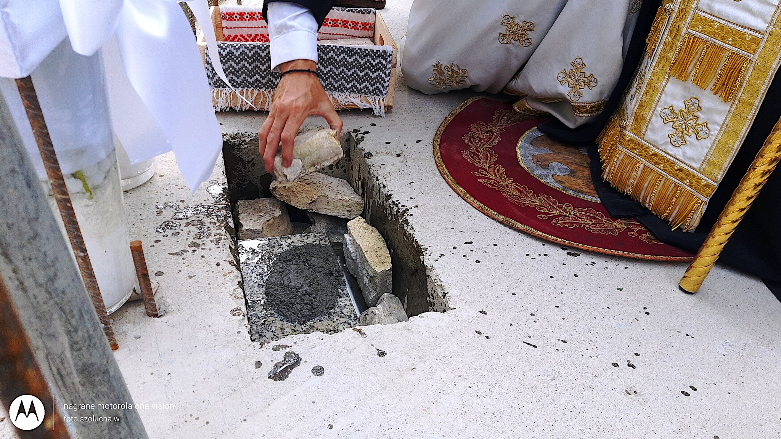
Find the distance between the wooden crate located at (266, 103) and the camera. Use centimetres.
About 160.6 centimetres from the camera.
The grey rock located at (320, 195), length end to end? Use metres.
It comes to about 0.201 metres.
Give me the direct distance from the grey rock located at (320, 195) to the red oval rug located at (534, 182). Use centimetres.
That's roughly 45.5 centimetres.
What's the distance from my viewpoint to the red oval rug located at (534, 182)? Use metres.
Its depth is about 1.457 metres.
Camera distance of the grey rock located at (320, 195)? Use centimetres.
148.0 centimetres or so.
